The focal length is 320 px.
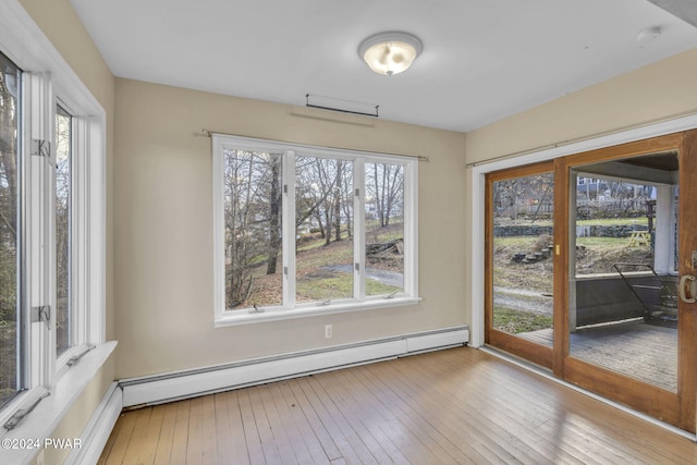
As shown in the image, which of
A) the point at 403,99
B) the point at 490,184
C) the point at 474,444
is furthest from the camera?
the point at 490,184

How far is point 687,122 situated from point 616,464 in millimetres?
2186

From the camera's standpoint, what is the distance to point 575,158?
2.82 meters

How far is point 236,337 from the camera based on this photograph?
2820mm

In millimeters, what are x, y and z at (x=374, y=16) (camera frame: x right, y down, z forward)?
(141, -1190, 1790)

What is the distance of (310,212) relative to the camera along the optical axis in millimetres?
3219

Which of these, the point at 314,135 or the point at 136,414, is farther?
the point at 314,135

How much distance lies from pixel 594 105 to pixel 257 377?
11.9 feet

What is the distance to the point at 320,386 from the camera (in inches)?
113

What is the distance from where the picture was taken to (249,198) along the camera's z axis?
2.96 meters

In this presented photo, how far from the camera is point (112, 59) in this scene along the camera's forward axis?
2.21 meters

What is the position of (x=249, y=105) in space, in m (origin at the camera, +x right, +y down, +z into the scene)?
(-0.87, -1.13, 2.87)

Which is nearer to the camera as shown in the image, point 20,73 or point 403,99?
point 20,73

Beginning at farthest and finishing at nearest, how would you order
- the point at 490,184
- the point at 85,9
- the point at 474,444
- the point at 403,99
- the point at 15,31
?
the point at 490,184, the point at 403,99, the point at 474,444, the point at 85,9, the point at 15,31

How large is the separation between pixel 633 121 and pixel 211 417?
379cm

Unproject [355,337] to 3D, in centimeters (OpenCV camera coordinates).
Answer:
(7, 107, 330)

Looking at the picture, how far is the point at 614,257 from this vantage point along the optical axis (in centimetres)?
265

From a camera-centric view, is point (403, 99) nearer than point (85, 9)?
No

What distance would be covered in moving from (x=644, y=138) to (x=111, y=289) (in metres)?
4.06

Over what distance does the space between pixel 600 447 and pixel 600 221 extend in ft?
5.49

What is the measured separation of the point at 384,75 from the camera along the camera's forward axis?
2.46m

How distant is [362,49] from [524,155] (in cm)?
202

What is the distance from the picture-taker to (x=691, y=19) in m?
1.59
